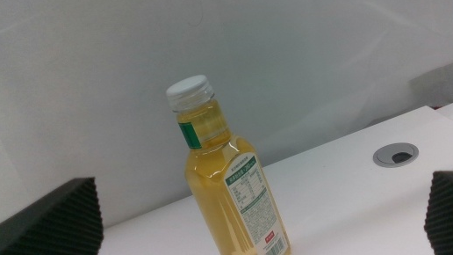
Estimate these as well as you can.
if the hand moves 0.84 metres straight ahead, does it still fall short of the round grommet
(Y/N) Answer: N
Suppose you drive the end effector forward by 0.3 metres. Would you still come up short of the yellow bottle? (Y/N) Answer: N
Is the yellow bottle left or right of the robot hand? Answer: I'd say left.
